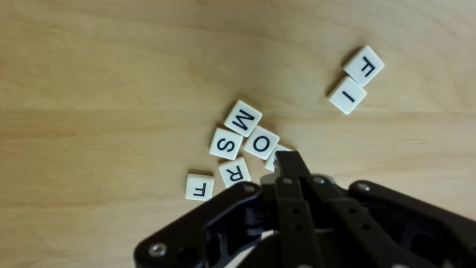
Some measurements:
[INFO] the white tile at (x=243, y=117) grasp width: 18 millimetres.
